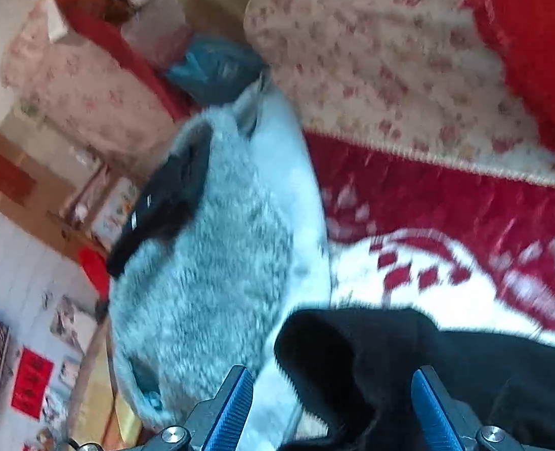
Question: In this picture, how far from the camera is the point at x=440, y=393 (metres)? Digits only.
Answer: 0.080

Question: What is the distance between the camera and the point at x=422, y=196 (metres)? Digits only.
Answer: 0.310

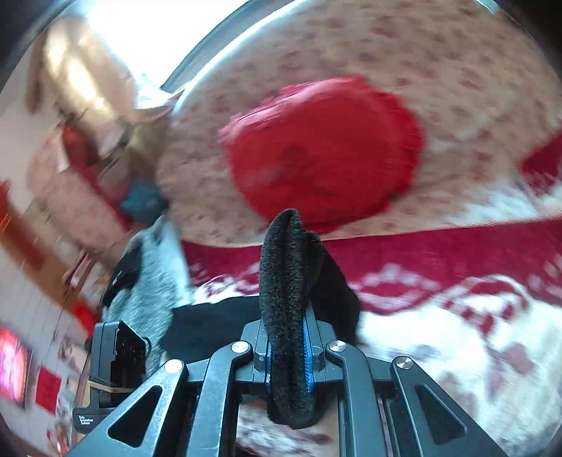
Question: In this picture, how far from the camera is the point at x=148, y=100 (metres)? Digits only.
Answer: 0.606

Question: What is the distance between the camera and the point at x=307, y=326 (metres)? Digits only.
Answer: 0.091

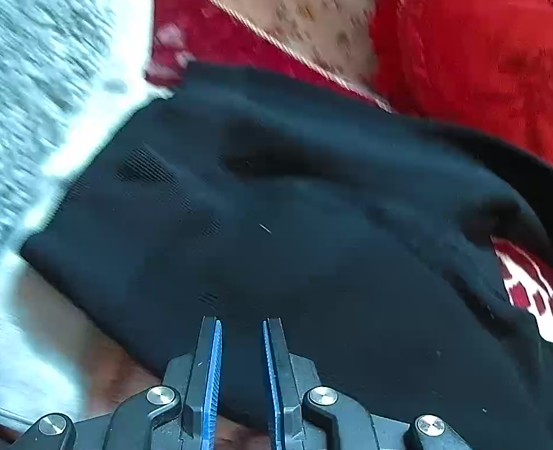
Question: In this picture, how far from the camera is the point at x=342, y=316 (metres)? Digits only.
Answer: 0.168

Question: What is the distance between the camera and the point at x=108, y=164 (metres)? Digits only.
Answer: 0.180

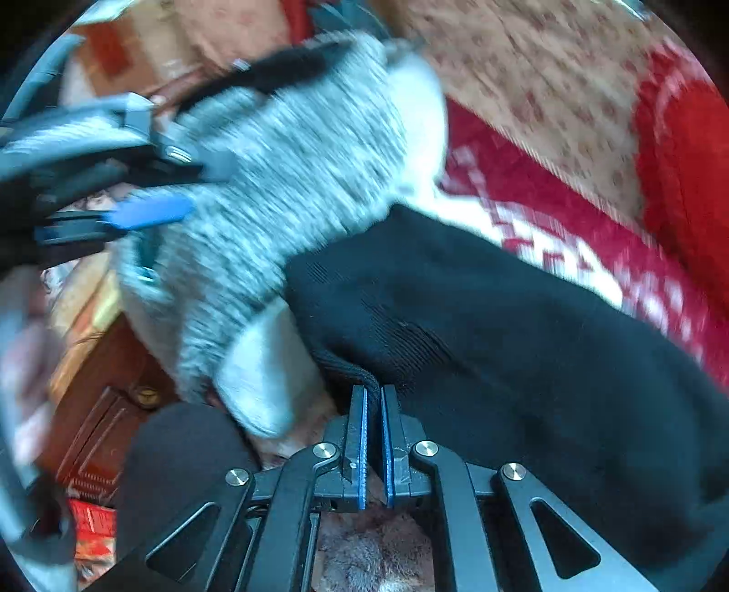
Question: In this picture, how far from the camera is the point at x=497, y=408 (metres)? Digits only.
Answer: 0.102

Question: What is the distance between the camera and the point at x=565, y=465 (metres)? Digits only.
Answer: 0.079

